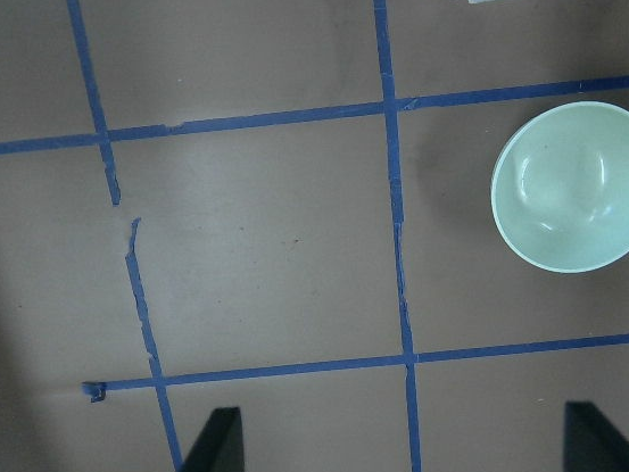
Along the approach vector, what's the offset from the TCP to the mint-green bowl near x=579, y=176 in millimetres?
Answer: 305 millimeters in the pointing direction.
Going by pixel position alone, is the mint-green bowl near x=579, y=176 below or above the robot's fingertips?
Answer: The mint-green bowl near x=579, y=176 appears above the robot's fingertips in the picture.
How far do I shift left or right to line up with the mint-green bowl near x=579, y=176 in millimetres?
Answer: About 175 millimeters right, I think.
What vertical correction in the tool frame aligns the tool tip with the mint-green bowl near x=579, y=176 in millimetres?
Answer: Approximately 66 millimeters up.
